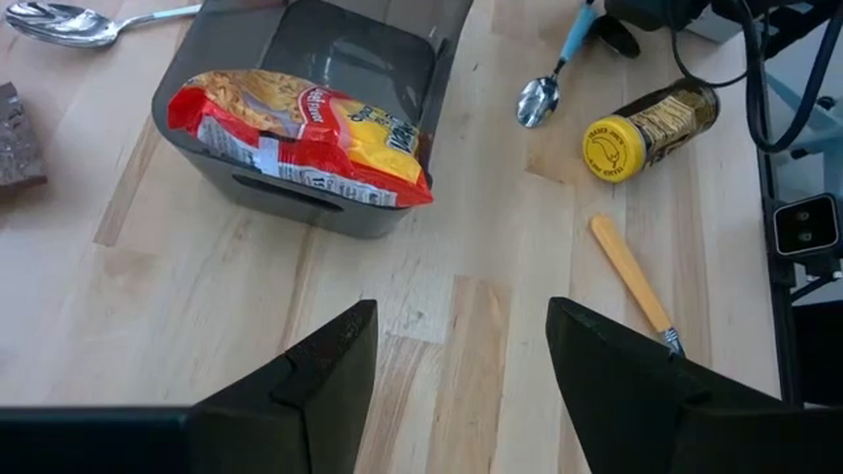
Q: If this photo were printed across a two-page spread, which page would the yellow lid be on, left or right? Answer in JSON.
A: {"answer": "right"}
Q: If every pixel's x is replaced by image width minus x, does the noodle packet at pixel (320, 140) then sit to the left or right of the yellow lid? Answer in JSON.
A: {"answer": "right"}
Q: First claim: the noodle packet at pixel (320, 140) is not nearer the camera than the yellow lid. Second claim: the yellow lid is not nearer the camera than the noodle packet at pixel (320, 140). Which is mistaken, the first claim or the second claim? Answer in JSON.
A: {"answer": "the first claim"}
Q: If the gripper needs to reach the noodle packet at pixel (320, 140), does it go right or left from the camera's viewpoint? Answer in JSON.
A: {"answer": "left"}
